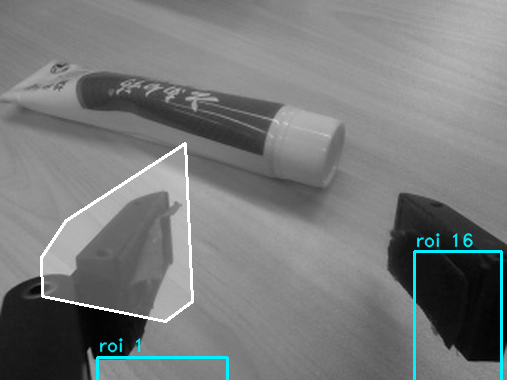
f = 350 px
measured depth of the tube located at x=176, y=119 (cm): 14.5
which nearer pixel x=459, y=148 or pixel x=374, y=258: pixel x=374, y=258
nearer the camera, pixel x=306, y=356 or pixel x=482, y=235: pixel x=482, y=235
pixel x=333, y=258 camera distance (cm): 13.4
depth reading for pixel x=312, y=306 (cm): 12.6
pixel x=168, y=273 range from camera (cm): 14.0
